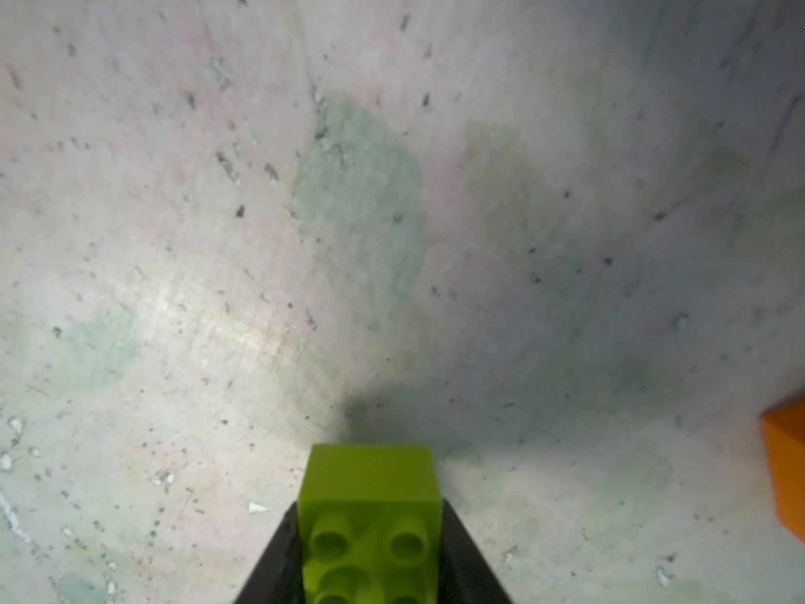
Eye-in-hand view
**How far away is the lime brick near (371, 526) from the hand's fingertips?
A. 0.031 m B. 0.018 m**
B. 0.018 m

